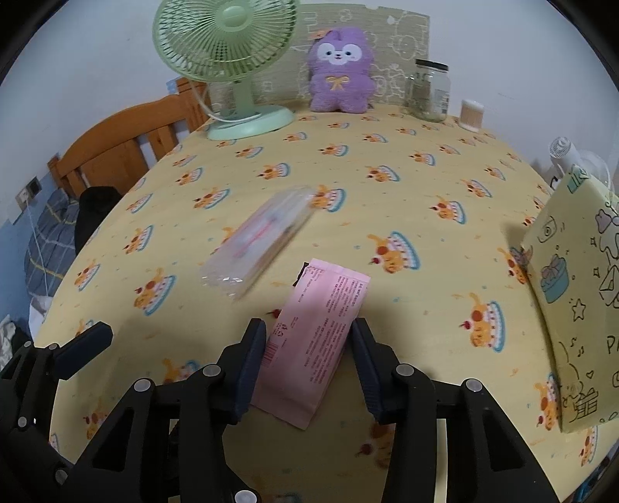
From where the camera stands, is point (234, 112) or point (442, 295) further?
point (234, 112)

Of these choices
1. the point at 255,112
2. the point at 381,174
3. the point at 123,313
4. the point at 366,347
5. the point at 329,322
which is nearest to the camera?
the point at 366,347

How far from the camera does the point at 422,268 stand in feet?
0.49

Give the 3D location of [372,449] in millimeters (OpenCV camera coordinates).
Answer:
(30, 85, 83)

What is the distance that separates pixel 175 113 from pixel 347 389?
0.71 metres

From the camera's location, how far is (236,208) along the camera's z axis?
0.681ft

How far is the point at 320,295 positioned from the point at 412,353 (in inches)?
2.37

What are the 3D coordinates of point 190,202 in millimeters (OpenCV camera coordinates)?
(-124, -66, 224)

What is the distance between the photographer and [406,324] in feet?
0.41

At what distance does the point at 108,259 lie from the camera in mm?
181

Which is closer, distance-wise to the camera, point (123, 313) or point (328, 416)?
point (328, 416)

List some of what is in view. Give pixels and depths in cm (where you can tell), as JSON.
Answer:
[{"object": "green fan", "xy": [228, 50]}, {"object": "clear plastic pack", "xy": [257, 244]}, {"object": "yellow cartoon box", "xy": [573, 310]}, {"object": "pink soft pack", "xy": [321, 321], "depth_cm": 12.0}]

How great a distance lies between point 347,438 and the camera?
0.09 meters

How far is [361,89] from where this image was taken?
36.9cm

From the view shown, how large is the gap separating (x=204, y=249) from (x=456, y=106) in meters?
0.66

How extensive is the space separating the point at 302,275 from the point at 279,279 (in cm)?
2.0

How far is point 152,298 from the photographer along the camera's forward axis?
0.487 ft

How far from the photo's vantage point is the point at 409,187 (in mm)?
213
